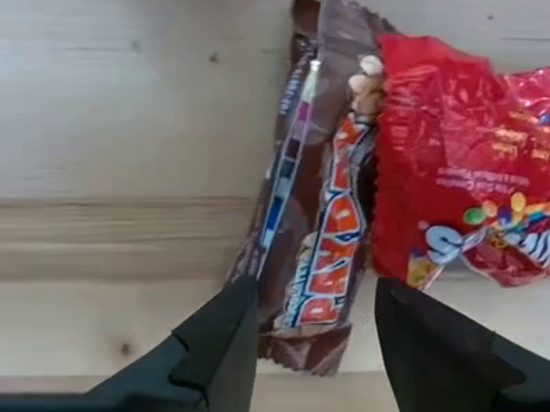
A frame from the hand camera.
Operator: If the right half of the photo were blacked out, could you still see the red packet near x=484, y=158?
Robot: no
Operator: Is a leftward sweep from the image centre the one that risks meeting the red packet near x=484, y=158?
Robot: no
